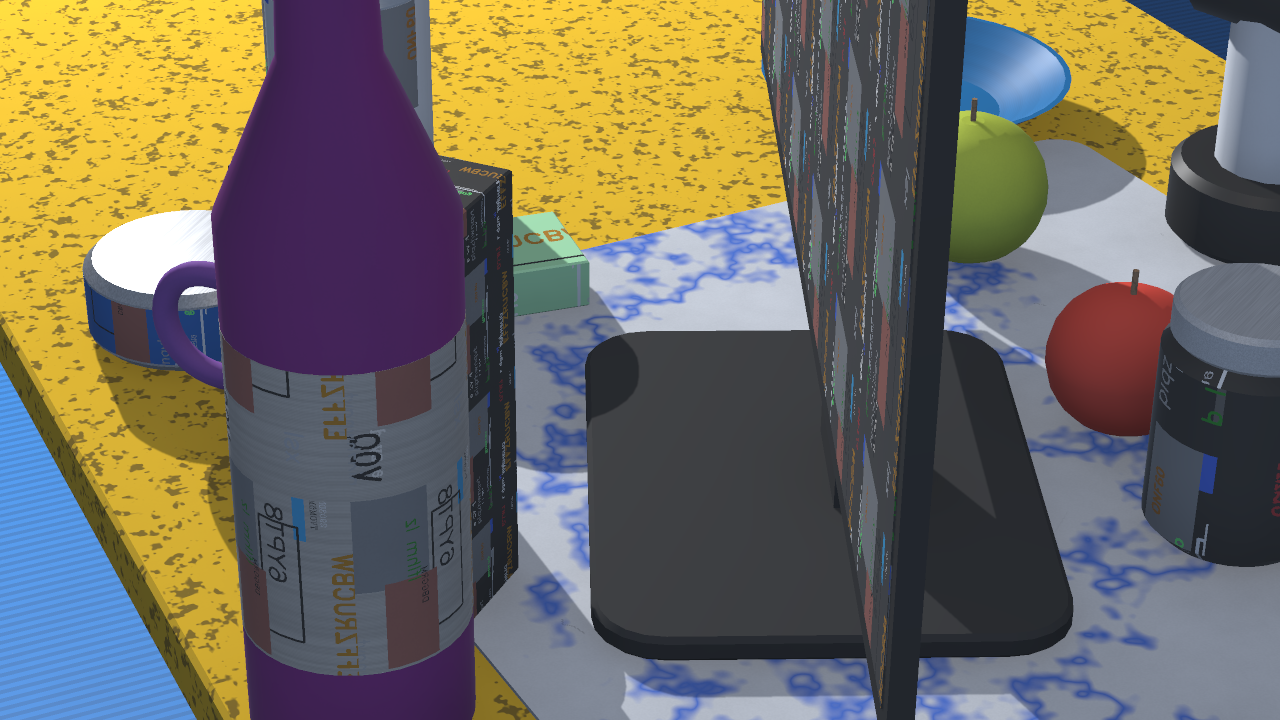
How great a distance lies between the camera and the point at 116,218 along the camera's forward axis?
1223 mm

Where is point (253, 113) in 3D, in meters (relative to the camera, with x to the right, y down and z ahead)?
(-0.114, -0.073, 0.795)

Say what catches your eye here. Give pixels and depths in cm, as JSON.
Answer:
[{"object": "monitor", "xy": [747, 418], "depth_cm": 105.2}]

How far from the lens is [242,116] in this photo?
132.1 centimetres

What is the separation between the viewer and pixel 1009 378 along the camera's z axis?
110.1 centimetres

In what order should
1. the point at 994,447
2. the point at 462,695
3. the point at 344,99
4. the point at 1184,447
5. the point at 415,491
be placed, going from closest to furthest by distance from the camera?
1. the point at 344,99
2. the point at 415,491
3. the point at 462,695
4. the point at 1184,447
5. the point at 994,447

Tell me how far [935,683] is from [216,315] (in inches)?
13.55

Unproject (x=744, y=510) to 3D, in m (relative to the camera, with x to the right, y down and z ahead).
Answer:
(0.039, 0.056, 0.994)

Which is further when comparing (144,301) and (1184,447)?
(144,301)

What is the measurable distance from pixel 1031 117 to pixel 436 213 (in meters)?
0.532

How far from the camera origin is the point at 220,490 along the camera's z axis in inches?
40.33

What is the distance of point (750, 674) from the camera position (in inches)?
36.33

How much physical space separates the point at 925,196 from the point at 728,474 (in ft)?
1.147

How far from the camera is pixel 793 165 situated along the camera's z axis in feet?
3.416

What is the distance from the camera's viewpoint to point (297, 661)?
857 millimetres

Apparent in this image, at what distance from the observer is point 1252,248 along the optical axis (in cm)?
117.8

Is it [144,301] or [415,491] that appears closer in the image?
[415,491]

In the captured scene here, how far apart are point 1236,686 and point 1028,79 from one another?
48.1 centimetres
